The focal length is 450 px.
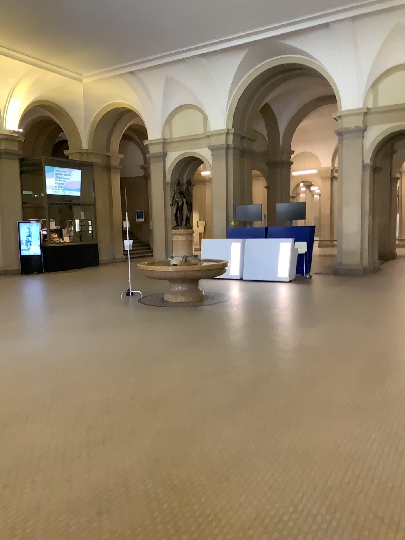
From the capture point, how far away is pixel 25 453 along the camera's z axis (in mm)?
3141

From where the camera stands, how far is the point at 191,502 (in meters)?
2.56

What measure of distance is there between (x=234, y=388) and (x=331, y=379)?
975 mm

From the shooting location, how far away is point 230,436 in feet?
11.0

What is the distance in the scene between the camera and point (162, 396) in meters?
4.11

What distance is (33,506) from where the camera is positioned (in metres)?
2.55

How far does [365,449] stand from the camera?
310 centimetres

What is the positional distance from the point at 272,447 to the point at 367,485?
690mm

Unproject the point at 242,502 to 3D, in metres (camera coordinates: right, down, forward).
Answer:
(0.23, 1.36, 2.55)

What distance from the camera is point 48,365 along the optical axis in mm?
4977

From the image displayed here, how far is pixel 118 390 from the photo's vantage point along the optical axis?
428cm

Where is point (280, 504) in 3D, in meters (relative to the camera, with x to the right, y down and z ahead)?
(0.45, 1.36, 2.53)

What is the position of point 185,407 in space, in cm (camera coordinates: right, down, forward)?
(-14, 124, 387)

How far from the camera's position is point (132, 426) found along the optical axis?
3.54 meters
